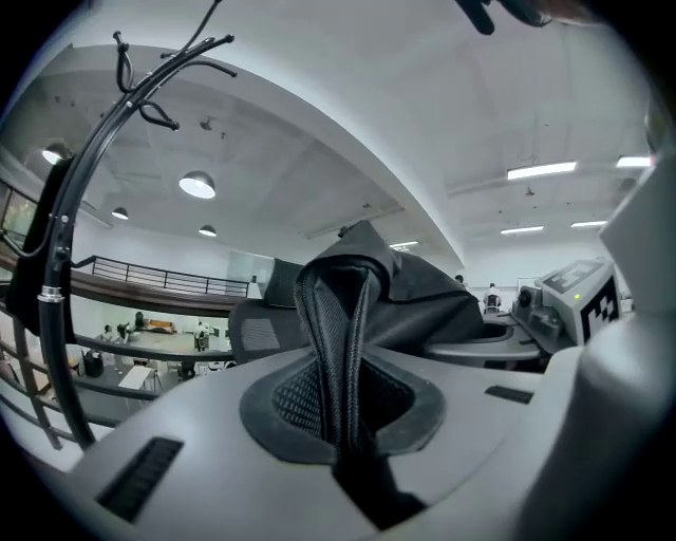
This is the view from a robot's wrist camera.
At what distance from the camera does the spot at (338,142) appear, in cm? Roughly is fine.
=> roughly 102 centimeters
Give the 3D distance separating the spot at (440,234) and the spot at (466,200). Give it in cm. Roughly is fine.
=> roughly 153 centimeters
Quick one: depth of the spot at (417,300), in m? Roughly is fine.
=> roughly 0.15 meters
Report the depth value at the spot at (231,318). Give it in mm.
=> roughly 347 millimeters
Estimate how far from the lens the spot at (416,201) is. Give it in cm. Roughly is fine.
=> roughly 170 centimeters
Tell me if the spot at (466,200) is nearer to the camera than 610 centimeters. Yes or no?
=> yes
